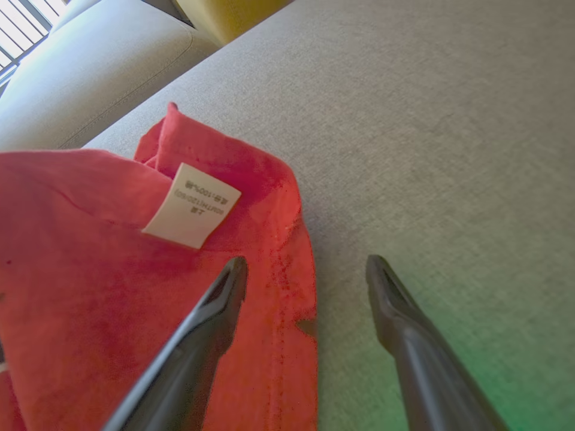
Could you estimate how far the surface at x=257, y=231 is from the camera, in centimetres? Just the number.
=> 12.8
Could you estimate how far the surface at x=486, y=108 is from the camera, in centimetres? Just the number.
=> 11.9
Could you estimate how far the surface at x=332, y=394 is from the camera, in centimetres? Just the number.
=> 8.8
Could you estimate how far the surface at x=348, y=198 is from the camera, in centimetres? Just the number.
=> 12.3
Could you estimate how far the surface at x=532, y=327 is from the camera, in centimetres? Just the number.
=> 7.6
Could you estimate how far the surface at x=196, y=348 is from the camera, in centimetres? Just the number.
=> 7.1
